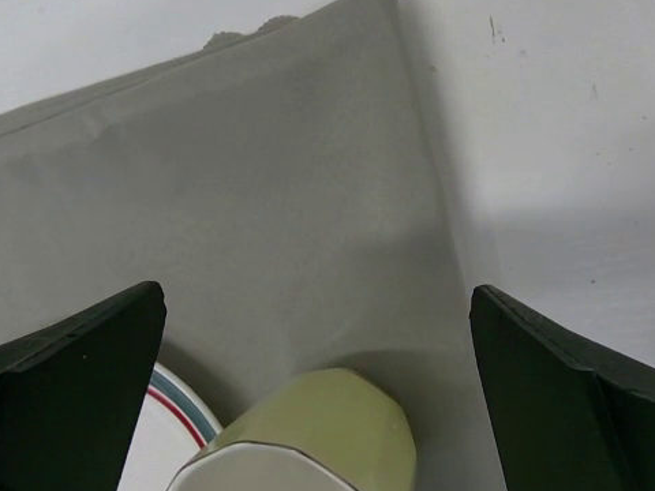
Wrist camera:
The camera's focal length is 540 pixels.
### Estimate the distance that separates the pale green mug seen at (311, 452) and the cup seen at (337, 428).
2.4 centimeters

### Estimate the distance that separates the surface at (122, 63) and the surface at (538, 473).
30.1 centimeters

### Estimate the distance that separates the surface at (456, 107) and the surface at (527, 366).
18.2 centimeters

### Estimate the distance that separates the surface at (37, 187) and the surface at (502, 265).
26.3 centimeters

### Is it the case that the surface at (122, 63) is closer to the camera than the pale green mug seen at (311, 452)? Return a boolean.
false

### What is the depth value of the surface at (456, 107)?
25.8 centimeters

